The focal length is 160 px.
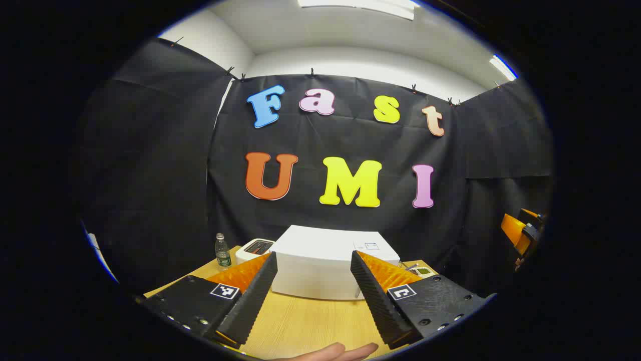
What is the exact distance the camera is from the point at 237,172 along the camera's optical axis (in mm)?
863

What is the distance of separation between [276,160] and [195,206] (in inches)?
23.28

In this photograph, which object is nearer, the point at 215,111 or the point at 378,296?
the point at 378,296

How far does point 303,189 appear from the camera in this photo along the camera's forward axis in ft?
2.901

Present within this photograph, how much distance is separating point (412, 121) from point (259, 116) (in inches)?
39.48

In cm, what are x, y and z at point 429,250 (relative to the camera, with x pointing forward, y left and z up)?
(77.1, -72.6, -50.3)

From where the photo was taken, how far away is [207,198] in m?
0.813

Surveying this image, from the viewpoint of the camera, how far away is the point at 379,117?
88.6cm

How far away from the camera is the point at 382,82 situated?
90.1 centimetres

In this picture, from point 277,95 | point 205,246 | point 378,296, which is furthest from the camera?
point 277,95

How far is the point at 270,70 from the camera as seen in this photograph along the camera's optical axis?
3.039 ft

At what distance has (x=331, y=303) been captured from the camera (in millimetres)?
389

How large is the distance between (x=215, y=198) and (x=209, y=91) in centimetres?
81.6

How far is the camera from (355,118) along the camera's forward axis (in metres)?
0.895

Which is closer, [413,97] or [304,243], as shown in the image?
[304,243]

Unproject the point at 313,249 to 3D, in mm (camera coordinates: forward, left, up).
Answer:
(441, 15, -225)

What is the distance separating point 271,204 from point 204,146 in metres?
0.586

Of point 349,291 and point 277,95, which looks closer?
point 349,291

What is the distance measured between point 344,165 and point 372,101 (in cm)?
54.2

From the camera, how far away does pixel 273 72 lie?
925 mm

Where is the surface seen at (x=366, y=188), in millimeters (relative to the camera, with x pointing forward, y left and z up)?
(871, -270, -33)

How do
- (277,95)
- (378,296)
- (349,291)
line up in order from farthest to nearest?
(277,95), (349,291), (378,296)

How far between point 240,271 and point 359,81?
127.2 cm
